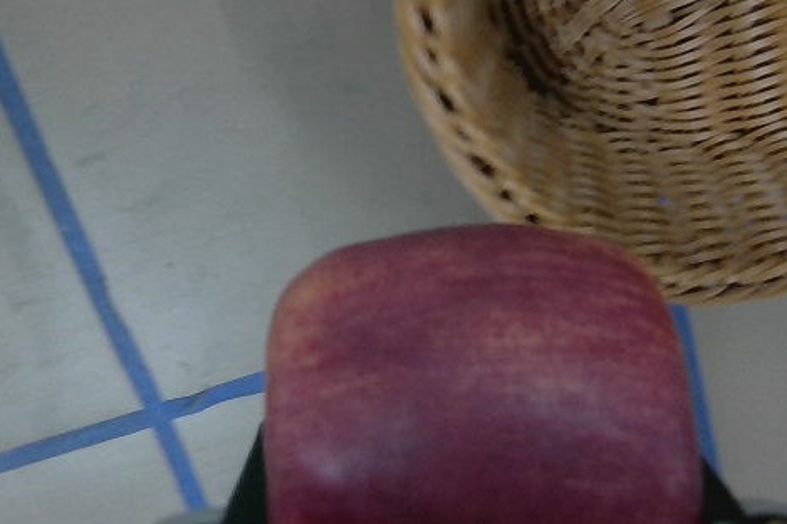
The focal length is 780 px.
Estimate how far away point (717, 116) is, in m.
0.31
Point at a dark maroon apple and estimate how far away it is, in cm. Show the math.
Location: (480, 405)
Opposite edges: (267, 399), (688, 399)
Span in pixels = 688 - 267 = 421 px
True span: about 6.8 cm
Distance from the camera = focal length * true span / span in pixels = 780 * 6.8 / 421 = 12.6 cm
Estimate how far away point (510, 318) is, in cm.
12.2
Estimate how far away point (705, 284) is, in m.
0.27
